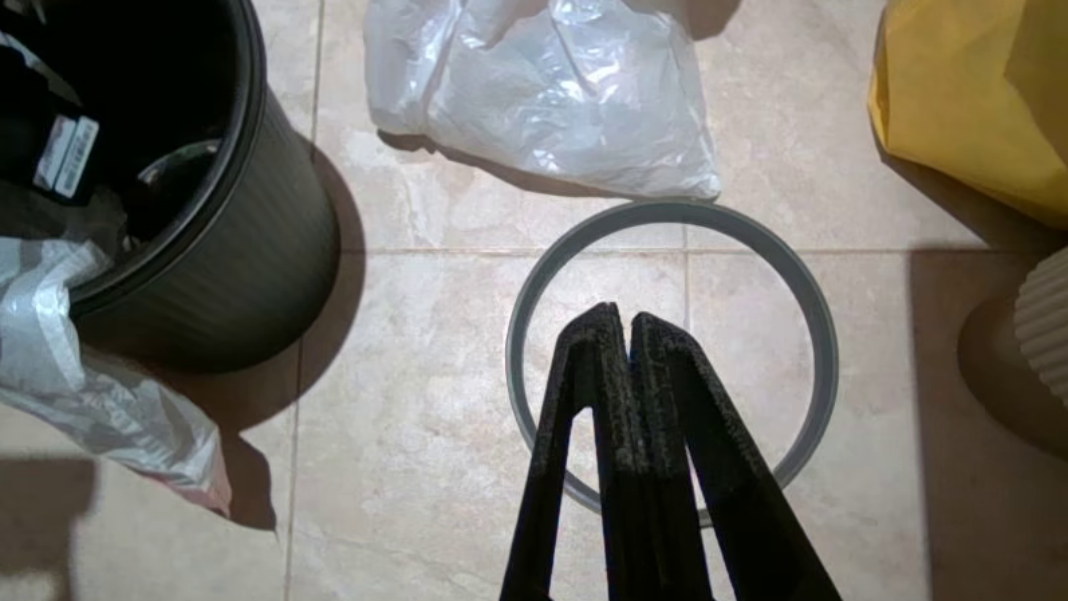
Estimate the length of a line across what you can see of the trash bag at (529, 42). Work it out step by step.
True span: about 25.0 cm
Endpoints: (366, 42), (690, 42)
Span in the image = 690 - 366 = 324 px
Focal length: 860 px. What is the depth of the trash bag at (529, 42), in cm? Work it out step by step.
Depth = focal length * true span / span in the image = 860 * 25.0 / 324 = 66.4 cm
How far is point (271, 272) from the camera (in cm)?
54.7
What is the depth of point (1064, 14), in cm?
51.9
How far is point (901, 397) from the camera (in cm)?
66.2
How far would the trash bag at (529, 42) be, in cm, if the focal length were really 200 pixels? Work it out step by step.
Depth = focal length * true span / span in the image = 200 * 25.0 / 324 = 15.4 cm
